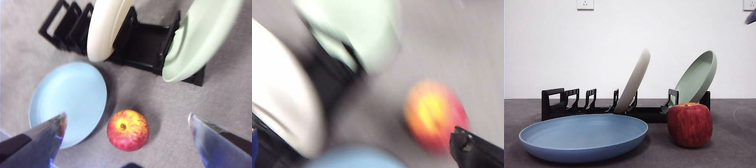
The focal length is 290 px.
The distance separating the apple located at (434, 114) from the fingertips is 22.3 centimetres.
